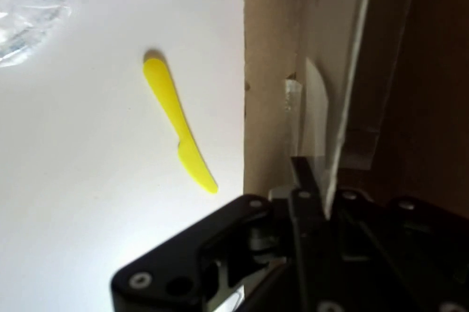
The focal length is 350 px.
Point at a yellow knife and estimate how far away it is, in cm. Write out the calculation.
Position in the image: (178, 124)
Edges: (148, 51), (205, 190)
Size in the image = √((205 - 148)² + (190 - 51)²) = 150 px
Actual size ≈ 17.0 cm
Depth = focal length × actual size / size in the image = 350 × 17.0 / 150 = 39.7 cm
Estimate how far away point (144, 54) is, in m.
0.333
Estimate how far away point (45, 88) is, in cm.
32.8
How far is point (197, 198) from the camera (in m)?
0.416
